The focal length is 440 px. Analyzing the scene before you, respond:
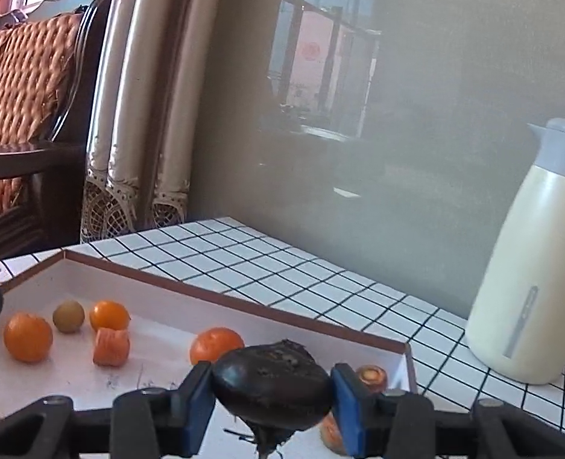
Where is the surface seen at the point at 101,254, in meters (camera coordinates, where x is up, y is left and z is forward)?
(-0.028, 0.222, 0.520)

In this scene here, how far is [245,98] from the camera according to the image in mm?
750

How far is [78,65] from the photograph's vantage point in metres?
0.79

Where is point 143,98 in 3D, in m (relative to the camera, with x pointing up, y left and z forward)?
(0.221, 0.229, 0.704)

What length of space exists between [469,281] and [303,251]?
0.25m

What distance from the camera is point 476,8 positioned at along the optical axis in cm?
51.6

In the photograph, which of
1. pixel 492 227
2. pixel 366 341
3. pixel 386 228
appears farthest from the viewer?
pixel 386 228

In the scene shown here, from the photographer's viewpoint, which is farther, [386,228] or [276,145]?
[276,145]

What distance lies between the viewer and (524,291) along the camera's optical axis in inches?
15.82

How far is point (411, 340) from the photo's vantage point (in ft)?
1.54

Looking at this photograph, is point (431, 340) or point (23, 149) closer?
point (431, 340)

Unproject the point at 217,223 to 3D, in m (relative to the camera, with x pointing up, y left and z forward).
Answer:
(0.010, 0.104, 0.719)

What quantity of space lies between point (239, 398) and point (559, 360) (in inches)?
16.87

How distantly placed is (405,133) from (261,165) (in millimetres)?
253

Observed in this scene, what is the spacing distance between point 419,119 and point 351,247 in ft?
0.70

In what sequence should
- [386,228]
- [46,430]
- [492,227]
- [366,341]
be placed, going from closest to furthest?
[46,430] < [366,341] < [492,227] < [386,228]

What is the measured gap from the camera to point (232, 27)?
74.9 centimetres

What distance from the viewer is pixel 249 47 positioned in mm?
734

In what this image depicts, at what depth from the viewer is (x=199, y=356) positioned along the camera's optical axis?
326mm

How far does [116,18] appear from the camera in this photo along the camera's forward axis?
0.68 m

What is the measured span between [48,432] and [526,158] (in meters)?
0.58

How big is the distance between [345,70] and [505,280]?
1.265ft

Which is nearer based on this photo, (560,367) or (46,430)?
(46,430)
